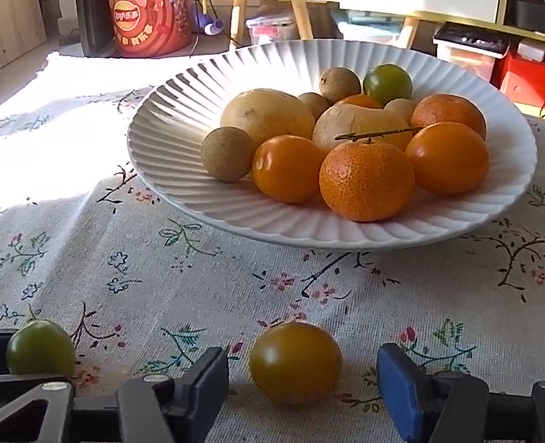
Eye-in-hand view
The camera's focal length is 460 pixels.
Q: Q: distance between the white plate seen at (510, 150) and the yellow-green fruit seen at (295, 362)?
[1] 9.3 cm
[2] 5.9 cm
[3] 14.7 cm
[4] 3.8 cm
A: [3]
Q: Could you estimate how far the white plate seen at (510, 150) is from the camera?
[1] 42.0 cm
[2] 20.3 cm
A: [2]
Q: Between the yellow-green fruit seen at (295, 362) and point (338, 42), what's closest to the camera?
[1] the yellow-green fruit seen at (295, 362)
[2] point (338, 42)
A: [1]
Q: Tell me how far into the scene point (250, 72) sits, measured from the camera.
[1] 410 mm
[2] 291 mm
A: [2]
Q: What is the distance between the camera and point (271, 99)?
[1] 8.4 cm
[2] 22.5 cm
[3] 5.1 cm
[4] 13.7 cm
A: [2]
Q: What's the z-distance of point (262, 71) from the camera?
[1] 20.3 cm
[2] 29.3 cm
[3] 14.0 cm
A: [2]
